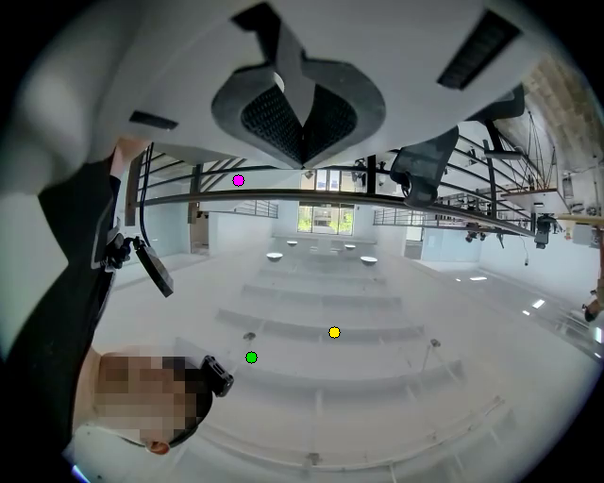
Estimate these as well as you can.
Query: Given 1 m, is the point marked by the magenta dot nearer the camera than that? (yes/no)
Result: No.
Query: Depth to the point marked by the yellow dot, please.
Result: Approximately 3.08 m.
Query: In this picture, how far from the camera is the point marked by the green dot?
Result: Close to 2.27 m.
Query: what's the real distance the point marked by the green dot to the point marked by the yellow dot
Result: I'd say 1.96 m.
